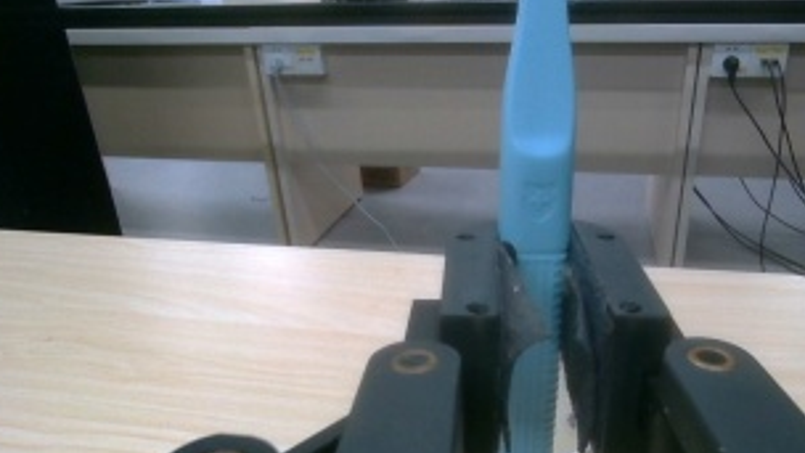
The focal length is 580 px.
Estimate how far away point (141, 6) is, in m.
1.108
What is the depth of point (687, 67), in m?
1.354
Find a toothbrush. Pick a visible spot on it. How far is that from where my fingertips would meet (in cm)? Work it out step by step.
Where the fingertips would meet: at (524, 263), depth ≈ 11.2 cm
Toothbrush: at (538, 109), depth ≈ 9.0 cm
Ahead = object depth − fingertip depth = 9.0 − 11.2 = -2.2 cm
Right of the fingertips ≈ 0.1 cm
Down from the fingertips ≈ -2.5 cm
Total distance = √(ahead² + right² + down²) = √((-2.2)² + 0.1² + (-2.5)²) = 3.3 cm
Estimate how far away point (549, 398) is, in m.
0.099
